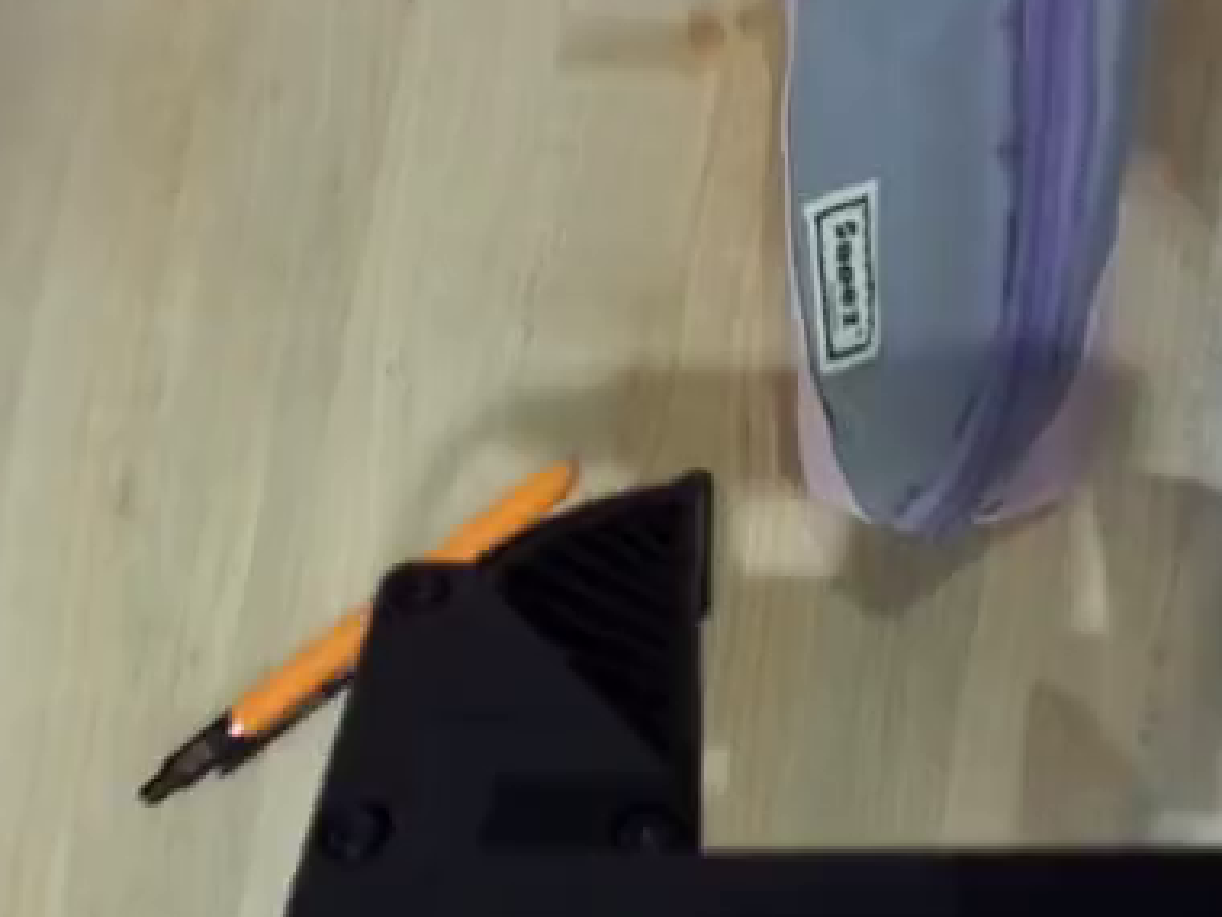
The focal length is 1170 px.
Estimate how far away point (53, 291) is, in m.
0.34
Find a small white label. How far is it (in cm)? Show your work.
Pixel: (844, 210)
Opposite edges: (840, 192), (845, 369)
Apparent size = √((845 − 840)² + (369 − 192)²) = 177 px
Actual size ≈ 3.9 cm
Distance = focal length × actual size ÷ apparent size = 1170 × 3.9 ÷ 177 = 25.8 cm
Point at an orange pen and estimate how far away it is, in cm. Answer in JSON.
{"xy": [303, 686], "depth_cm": 31.5}
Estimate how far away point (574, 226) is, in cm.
32.4
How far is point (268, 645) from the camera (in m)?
0.32
